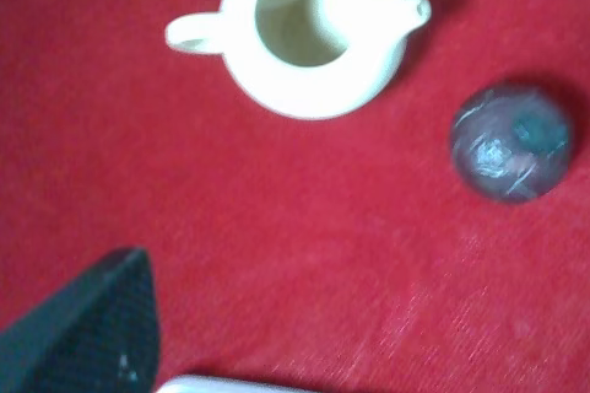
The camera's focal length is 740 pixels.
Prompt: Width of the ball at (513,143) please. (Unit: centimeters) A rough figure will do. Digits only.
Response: 6

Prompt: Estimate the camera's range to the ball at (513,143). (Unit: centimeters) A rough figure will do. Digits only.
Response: 34

